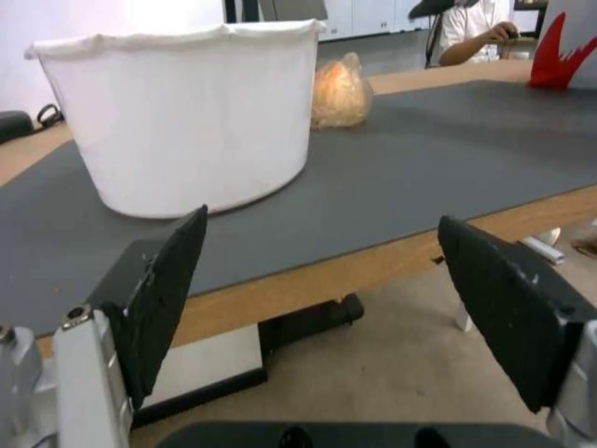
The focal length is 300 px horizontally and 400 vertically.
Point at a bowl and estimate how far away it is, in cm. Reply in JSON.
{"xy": [186, 118], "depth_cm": 21.1}
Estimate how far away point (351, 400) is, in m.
1.07
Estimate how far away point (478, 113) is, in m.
0.45
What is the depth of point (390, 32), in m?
2.96
